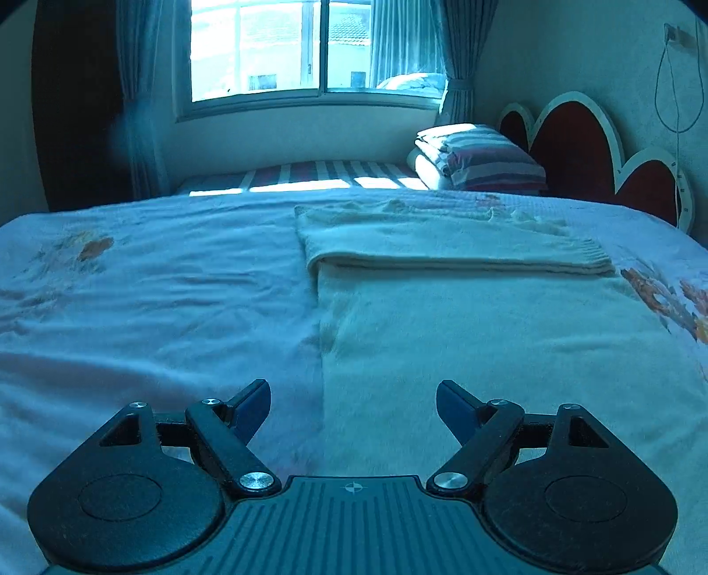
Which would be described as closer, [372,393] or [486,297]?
[372,393]

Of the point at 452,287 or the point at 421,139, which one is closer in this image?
the point at 452,287

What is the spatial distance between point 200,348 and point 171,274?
12.3 centimetres

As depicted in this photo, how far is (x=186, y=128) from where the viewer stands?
1549 millimetres

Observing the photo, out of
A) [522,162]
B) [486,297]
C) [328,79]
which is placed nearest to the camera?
[486,297]

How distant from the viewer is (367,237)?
356mm

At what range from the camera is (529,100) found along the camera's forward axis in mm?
1452

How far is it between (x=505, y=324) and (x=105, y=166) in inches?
89.89

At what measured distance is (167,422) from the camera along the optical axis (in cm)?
8.4

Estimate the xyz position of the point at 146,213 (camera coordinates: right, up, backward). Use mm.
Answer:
(-332, 149, -438)

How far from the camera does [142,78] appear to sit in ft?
3.904

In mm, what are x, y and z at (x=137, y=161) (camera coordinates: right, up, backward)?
(-1233, 830, -1451)

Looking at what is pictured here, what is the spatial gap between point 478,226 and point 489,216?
75mm

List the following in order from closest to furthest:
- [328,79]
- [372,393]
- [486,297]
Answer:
1. [372,393]
2. [486,297]
3. [328,79]

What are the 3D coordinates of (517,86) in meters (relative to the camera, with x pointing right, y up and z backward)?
(0.984, 1.335, -1.501)

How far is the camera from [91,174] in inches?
59.33

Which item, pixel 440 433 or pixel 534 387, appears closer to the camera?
pixel 440 433

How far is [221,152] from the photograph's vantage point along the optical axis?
5.530ft

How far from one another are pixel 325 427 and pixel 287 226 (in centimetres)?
27.7

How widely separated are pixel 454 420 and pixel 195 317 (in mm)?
220

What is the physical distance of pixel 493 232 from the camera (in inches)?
15.04

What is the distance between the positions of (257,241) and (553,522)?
0.362 metres

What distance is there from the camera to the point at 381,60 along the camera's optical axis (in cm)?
214.6
